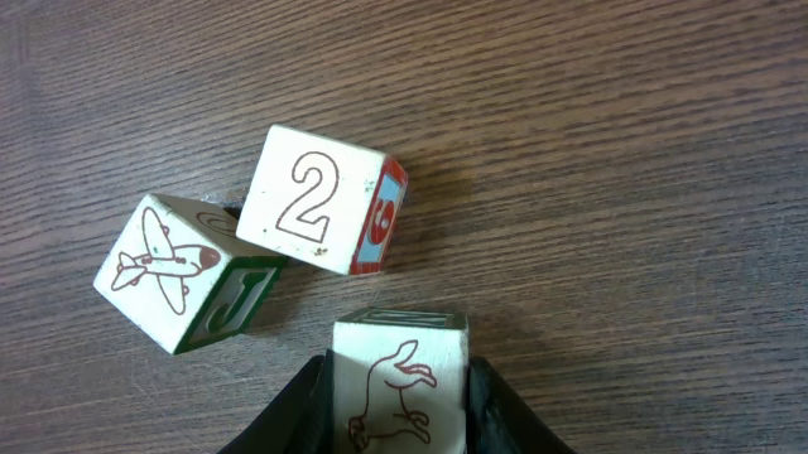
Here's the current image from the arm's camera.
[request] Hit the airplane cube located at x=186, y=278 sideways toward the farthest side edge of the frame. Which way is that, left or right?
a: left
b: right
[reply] b
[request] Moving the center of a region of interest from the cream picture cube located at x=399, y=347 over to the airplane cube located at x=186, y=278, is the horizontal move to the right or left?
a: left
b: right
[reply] a
